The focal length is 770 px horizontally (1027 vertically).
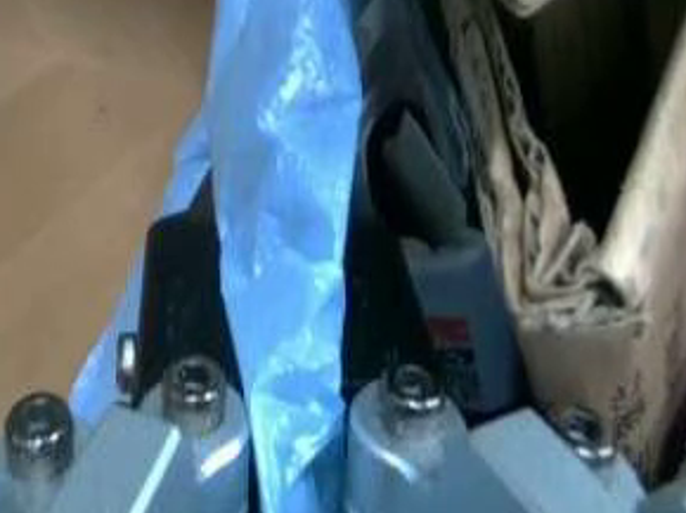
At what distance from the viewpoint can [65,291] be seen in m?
0.820

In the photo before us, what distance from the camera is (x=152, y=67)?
965mm

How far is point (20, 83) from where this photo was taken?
86.6cm

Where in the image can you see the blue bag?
[285,124]

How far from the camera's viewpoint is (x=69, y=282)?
2.711 ft
